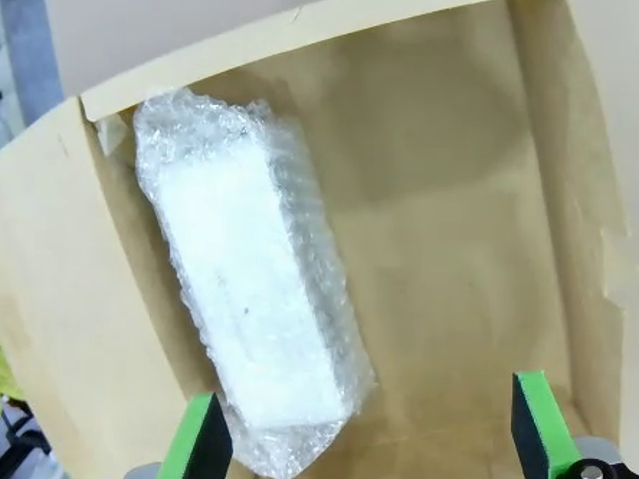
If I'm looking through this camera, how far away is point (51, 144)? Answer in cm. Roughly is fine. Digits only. 21
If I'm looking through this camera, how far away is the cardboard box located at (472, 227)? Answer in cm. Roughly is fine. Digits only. 26
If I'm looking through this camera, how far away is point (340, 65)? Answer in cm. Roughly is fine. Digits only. 25
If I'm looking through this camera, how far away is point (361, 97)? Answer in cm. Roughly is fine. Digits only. 25
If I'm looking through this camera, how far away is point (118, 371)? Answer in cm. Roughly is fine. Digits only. 24
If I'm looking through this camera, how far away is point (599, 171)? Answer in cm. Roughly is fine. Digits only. 17
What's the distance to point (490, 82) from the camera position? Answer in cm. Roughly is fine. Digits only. 24
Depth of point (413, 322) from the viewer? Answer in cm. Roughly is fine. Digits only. 28
